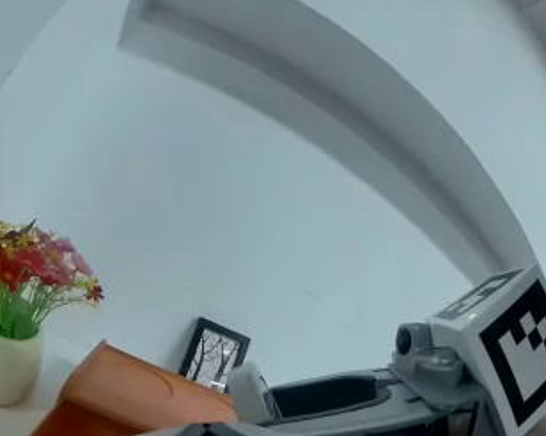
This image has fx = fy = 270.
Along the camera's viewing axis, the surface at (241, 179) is 529 mm out.
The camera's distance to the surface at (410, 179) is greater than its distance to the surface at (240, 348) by 247 mm.
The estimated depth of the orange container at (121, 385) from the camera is 211 mm.
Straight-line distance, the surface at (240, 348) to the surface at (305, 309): 163 mm.
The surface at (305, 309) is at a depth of 547 mm.
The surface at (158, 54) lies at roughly 504 mm from the camera.
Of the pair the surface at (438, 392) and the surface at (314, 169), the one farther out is the surface at (314, 169).
